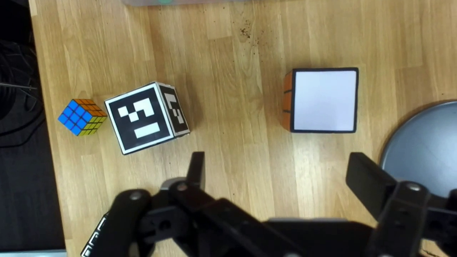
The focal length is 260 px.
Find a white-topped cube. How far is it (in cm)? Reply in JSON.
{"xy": [325, 101], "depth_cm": 22.1}
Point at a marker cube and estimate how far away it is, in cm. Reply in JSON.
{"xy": [141, 119], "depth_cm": 24.5}
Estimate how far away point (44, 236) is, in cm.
114.6
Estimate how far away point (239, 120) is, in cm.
29.0
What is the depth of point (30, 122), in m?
1.098
